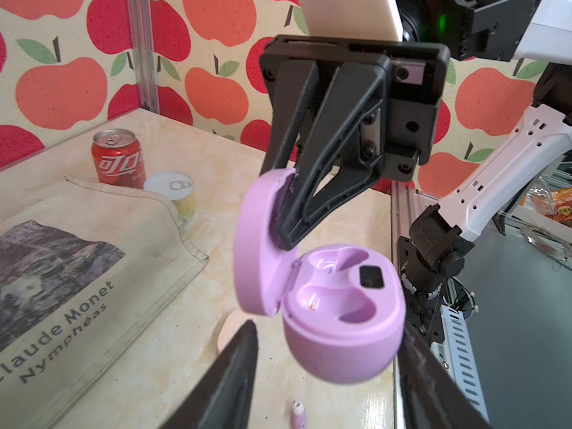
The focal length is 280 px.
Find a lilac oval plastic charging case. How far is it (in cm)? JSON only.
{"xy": [336, 288], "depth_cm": 9.2}
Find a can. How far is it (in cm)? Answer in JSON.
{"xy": [117, 156], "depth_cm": 42.3}
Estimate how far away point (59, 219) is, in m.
0.38
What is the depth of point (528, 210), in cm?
76.5
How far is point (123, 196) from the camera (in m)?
0.42
